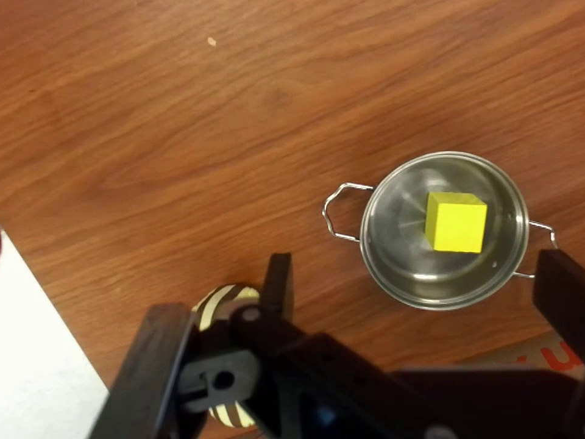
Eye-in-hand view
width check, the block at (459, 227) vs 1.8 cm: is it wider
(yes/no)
Yes.
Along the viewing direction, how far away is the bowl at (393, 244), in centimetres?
30.7
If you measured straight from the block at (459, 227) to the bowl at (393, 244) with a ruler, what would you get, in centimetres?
5.0
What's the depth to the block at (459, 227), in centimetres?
27.5
